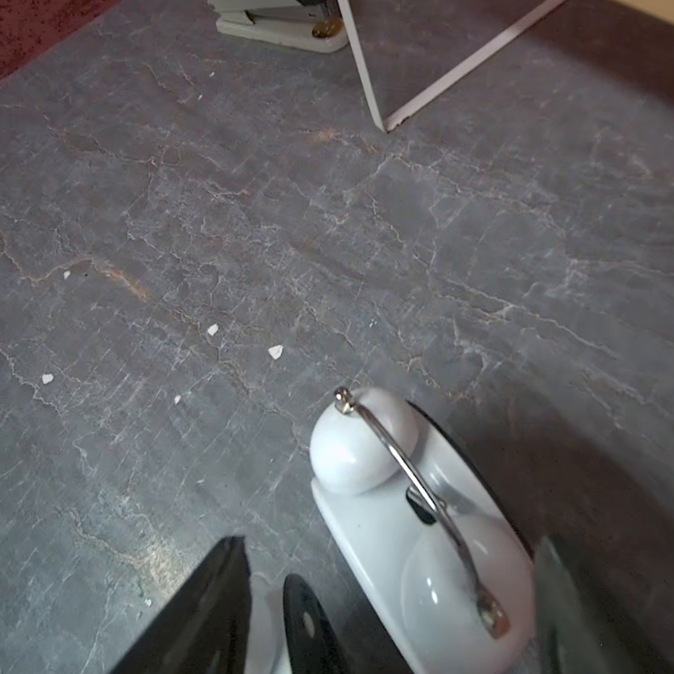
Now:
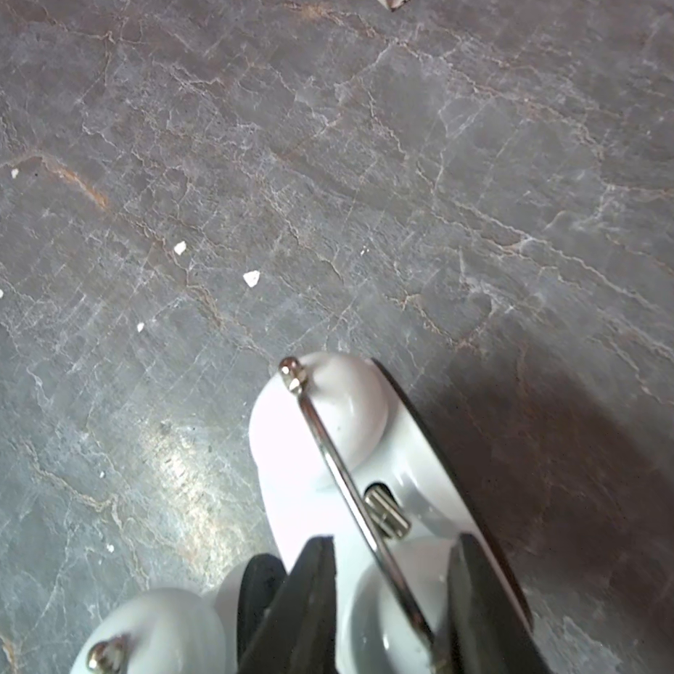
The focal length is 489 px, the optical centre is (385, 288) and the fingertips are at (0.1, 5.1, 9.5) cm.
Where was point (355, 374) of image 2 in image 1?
[392, 400]
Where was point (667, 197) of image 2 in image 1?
[620, 267]
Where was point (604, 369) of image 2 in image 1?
[581, 410]
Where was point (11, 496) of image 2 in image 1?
[55, 560]
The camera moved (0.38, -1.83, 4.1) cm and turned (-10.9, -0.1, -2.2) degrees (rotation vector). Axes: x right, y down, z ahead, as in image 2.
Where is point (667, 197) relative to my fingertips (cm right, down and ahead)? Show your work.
In image 1: (620, 267)
Lens distortion: small
With the camera's turn undone = (620, 267) rotated by (10.9, 0.1, 2.2) degrees = (629, 181)
Shift in x = 629 − 667 = -38 px
Pixels from centre = 629 − 385 = 244 px
Depth = (focal length × move right − pixels from centre × move ahead) ÷ shift = (489 × 0.38 − 244 × 4.1) ÷ (-38) = (185.82 − 1000.4) ÷ (-38) = -814.58 ÷ (-38) = 21.4 cm
Right of the camera ≈ 12.4 cm
Down from the camera ≈ -3.7 cm
Offset = (right, down, depth) − fingertips = (12.4, -3.7, 21.4) − (0.1, 5.1, 9.5) = (12.3, -8.8, 11.9) cm
Between the fingers? no
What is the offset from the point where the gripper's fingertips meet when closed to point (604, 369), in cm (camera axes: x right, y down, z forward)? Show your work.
In image 1: (581, 410)
Lens distortion: small, but non-square pixels can throw off triangulation
Depth ≈ 19.9 cm
Right of the camera ≈ 8.9 cm
Down from the camera ≈ 3.1 cm
Offset = (right, down, depth) − fingertips = (8.9, 3.1, 19.9) − (0.1, 5.1, 9.5) = (8.8, -2.0, 10.4) cm
Between the fingers? no
